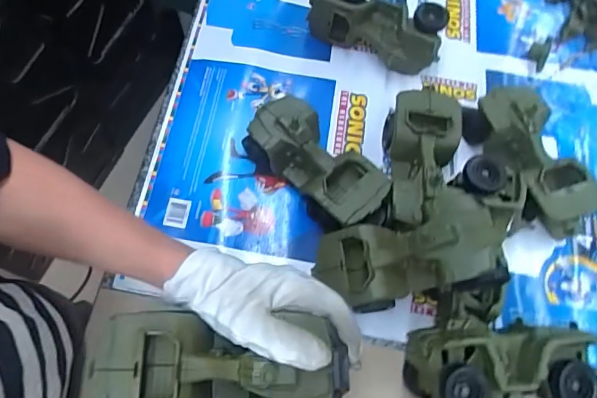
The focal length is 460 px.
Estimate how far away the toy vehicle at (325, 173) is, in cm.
54.2
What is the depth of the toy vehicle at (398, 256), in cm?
46.0
